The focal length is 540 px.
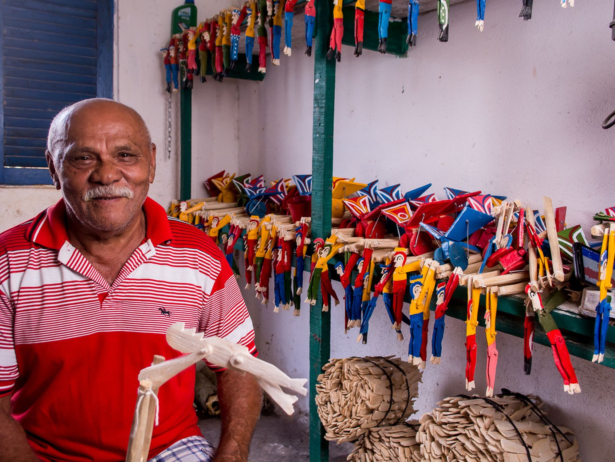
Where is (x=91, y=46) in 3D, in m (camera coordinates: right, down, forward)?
(-1.48, -1.26, 3.69)

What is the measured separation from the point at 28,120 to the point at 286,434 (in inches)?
104

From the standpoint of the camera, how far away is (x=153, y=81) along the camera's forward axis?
3911 millimetres

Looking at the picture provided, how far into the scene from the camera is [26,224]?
1.61 m

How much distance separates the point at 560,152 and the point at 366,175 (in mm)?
1158

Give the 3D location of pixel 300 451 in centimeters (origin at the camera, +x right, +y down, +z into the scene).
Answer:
(-4, 135, 335)

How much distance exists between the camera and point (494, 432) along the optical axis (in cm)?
185

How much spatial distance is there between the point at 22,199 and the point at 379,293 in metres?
2.65

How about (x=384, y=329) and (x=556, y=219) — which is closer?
(x=556, y=219)

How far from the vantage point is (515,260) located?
5.78ft

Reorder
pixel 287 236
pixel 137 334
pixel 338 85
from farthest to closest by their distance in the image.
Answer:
pixel 338 85, pixel 287 236, pixel 137 334

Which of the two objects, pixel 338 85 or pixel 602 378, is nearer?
pixel 602 378

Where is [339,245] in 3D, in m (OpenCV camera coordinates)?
(0.14, 0.06, 2.30)

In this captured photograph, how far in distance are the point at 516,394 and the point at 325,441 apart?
95cm

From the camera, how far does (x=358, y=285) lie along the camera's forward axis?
7.04ft

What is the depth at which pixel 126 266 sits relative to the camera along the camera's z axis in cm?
156

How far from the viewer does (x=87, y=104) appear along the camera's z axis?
5.06ft

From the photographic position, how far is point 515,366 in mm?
2372

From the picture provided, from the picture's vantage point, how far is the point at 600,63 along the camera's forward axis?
202 centimetres

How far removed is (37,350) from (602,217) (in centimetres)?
162

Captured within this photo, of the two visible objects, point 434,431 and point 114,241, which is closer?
point 114,241

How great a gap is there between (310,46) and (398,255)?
979 millimetres

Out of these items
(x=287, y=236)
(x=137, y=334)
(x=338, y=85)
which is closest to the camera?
(x=137, y=334)
